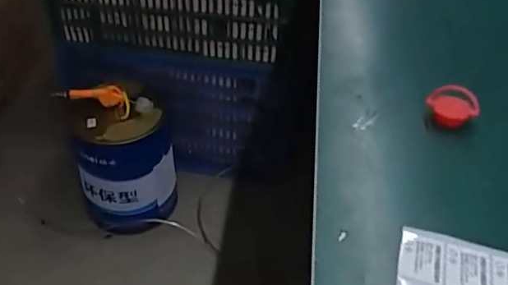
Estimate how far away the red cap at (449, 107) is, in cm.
49.5
